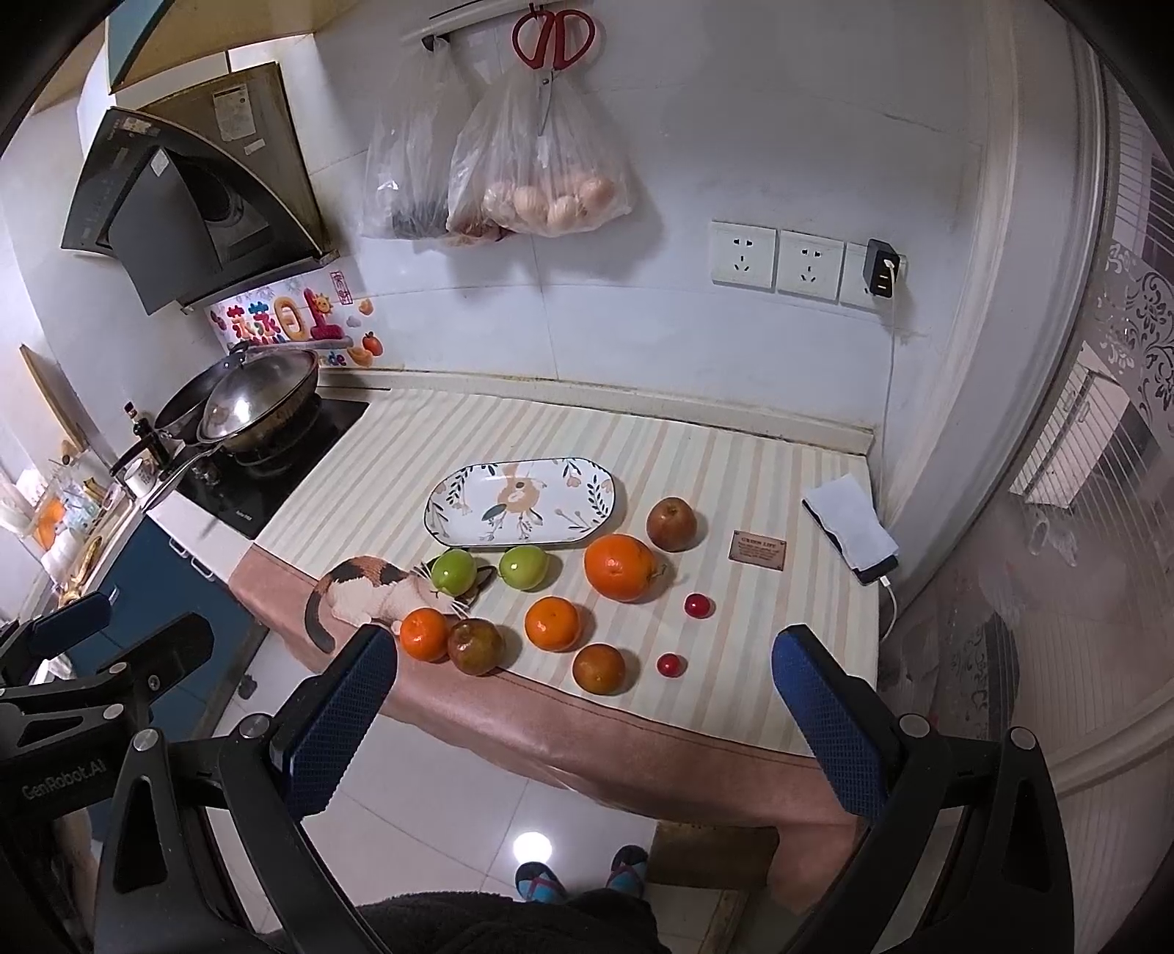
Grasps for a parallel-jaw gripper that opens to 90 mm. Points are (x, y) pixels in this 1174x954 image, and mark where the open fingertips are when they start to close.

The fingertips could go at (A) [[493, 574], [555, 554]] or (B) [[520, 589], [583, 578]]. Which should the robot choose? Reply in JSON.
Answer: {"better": "A", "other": "finger_hits_object"}

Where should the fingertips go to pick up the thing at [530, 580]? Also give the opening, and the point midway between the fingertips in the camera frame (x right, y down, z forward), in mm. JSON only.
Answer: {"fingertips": [[495, 579], [556, 568]], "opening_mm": 78, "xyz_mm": [-73, 94, 558]}

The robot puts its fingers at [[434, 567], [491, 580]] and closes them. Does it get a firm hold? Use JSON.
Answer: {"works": true}

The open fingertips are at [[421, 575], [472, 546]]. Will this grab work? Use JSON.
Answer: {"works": false, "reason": "slips"}

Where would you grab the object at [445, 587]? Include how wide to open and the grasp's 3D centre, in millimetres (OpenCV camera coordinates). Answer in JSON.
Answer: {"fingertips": [[431, 594], [484, 563]], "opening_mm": 80, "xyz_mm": [-163, 104, 561]}

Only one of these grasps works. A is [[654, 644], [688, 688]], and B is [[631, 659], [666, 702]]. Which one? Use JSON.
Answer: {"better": "A", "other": "misses"}

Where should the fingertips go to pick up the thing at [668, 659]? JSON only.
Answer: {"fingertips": [[646, 666], [690, 669]]}

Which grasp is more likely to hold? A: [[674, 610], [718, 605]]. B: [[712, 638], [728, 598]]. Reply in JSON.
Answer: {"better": "A", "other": "misses"}

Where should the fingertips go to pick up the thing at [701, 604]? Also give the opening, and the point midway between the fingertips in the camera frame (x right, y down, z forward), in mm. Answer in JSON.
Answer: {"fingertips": [[677, 607], [715, 607]], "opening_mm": 46, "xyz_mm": [131, 128, 508]}

